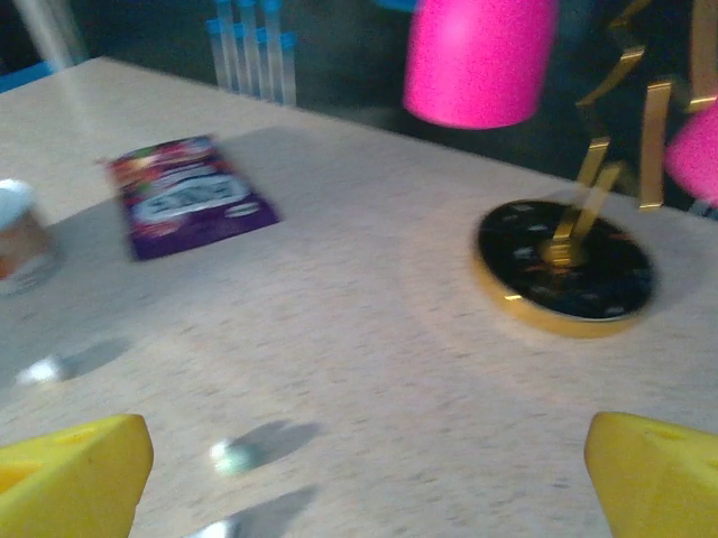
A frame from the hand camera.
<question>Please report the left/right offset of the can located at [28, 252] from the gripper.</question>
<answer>Left 0.266 metres</answer>
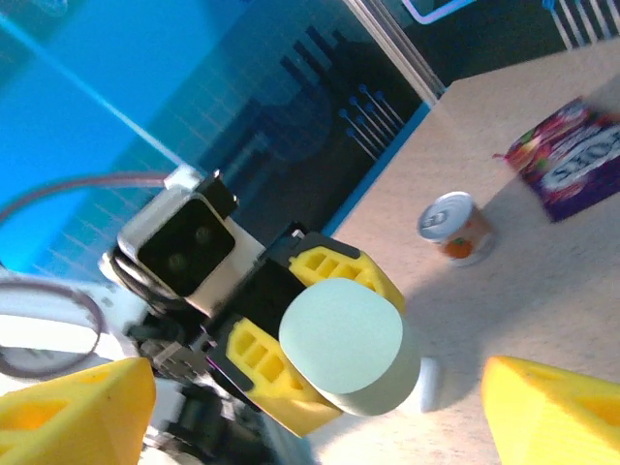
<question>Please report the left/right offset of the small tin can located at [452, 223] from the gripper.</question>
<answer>Right 0.164 metres</answer>
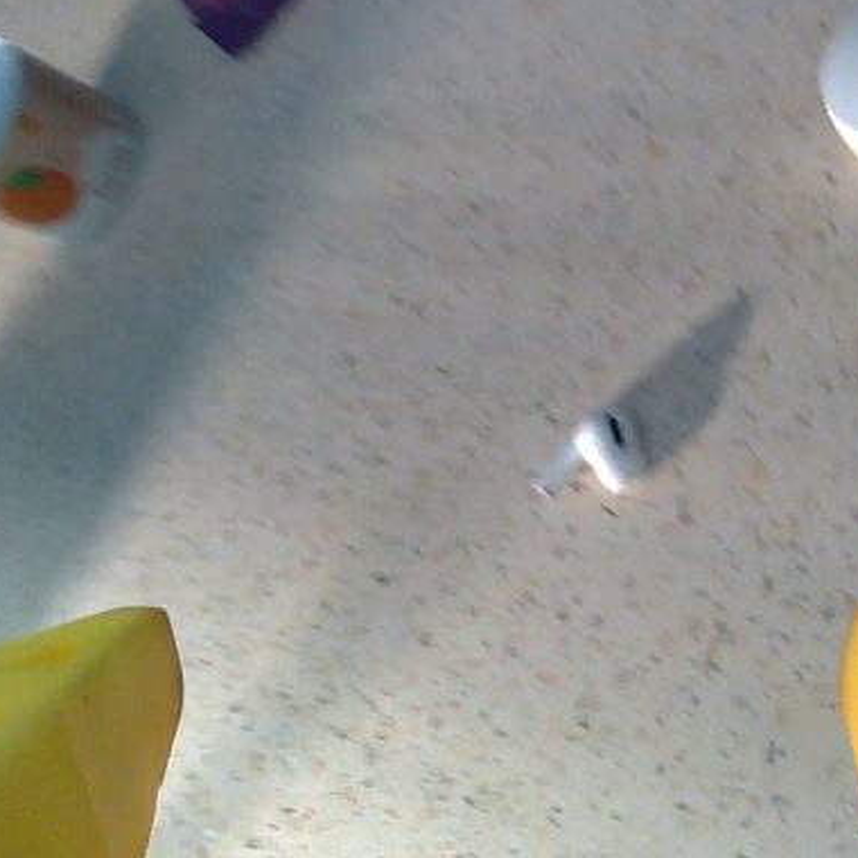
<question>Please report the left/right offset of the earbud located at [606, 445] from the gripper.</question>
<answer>Right 0.027 metres</answer>
